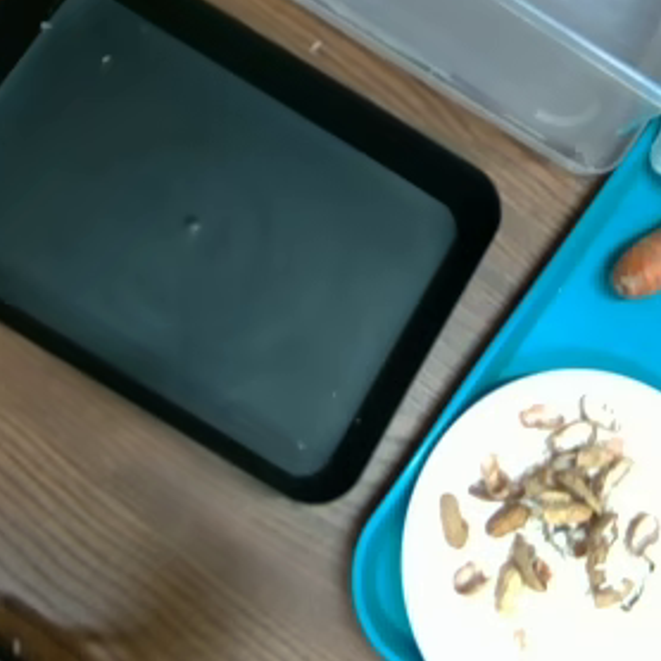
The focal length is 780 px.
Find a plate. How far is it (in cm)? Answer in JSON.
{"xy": [602, 645], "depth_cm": 38.3}
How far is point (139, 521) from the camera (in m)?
0.373
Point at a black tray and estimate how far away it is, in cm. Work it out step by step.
Pixel: (131, 179)
Opposite edges: (83, 368), (277, 46)
Size in pixels = √((277 − 83)² + (368 − 46)²) = 376 px
True size ≈ 19.1 cm
Distance = focal length × true size / size in pixels = 780 × 19.1 / 376 = 39.6 cm
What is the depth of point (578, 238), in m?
0.419
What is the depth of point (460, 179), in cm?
39.6
